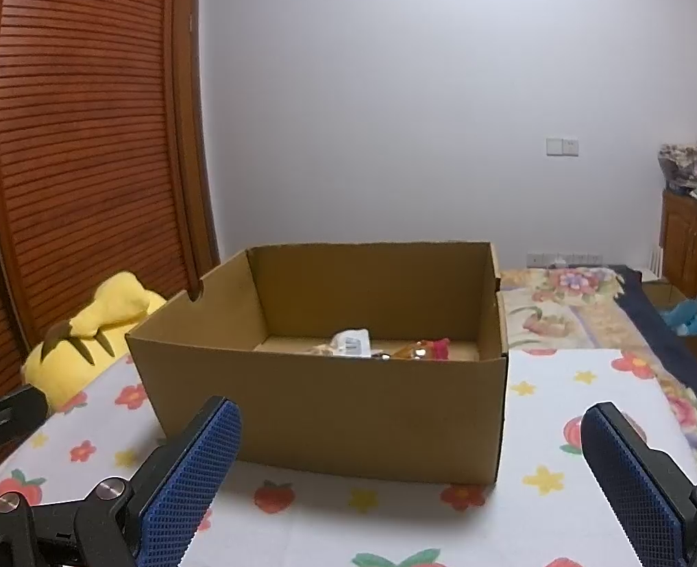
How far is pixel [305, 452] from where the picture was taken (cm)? Roughly 31.6 cm from the viewpoint.
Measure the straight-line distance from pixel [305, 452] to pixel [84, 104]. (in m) Just about 1.060 m.
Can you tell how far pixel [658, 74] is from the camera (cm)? Somewhere near 151.2 cm.
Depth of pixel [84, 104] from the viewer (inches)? 34.7 in or so.
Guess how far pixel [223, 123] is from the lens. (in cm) 223.1 cm from the camera.
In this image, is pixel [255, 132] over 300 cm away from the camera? No.
